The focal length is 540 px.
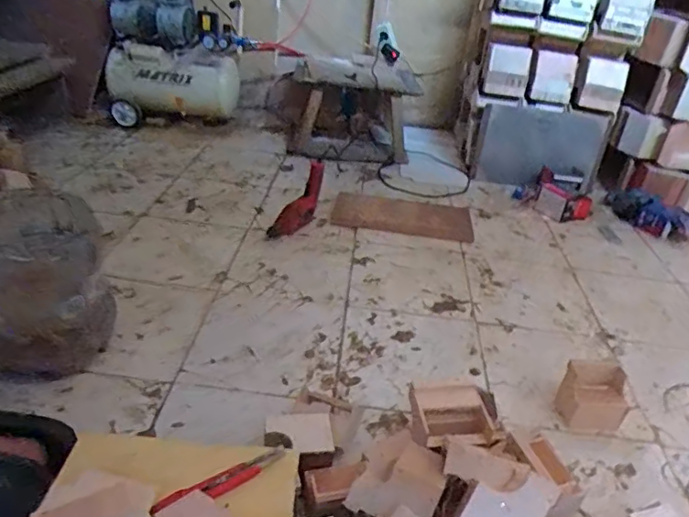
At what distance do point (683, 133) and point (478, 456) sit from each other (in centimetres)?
161.0

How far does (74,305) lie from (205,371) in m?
0.263

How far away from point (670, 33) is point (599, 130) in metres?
0.344

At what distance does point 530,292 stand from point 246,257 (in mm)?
709

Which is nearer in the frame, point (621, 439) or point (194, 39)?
point (621, 439)

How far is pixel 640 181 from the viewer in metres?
1.871

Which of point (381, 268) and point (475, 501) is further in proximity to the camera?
point (381, 268)

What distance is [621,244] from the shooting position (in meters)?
1.621

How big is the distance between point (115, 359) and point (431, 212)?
0.964m

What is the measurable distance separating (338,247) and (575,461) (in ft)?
2.462

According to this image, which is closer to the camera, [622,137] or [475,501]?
[475,501]

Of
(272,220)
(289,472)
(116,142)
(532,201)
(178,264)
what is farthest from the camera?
(116,142)

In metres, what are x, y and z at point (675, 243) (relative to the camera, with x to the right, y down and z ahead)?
(1.001, -0.046, 1.640)

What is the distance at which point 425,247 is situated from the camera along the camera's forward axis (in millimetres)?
1472

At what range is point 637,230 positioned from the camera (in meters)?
1.684

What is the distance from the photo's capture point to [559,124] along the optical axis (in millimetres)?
1879

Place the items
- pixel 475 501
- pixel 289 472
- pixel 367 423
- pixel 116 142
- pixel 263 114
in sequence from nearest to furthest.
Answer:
pixel 475 501, pixel 289 472, pixel 367 423, pixel 116 142, pixel 263 114

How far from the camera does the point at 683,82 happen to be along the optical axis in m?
1.742

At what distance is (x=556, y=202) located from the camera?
1712mm

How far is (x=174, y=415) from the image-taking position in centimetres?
94.3

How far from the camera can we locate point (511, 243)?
1544 millimetres

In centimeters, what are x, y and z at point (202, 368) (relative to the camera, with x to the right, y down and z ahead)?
(-27.5, 21.2, 104.8)

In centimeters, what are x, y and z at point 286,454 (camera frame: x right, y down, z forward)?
(-7.8, 26.3, 72.9)
